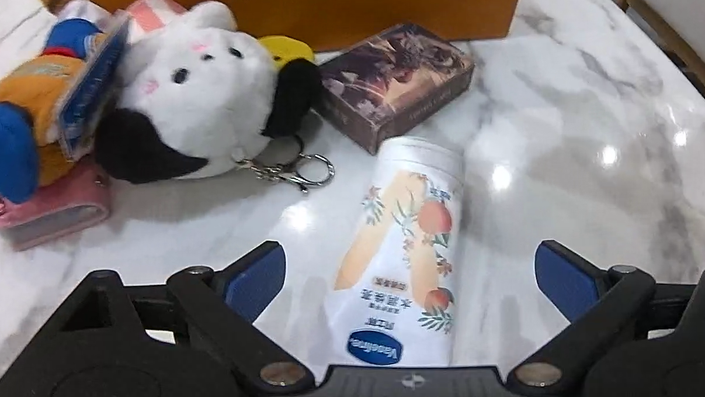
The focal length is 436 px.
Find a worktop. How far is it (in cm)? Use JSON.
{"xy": [614, 126], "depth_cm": 27.3}
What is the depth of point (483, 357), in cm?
16.2
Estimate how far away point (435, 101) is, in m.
0.247
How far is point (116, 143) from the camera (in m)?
0.151
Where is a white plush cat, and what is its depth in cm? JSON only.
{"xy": [201, 91], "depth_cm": 16.3}
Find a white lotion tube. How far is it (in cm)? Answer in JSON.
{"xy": [405, 248], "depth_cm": 17.0}
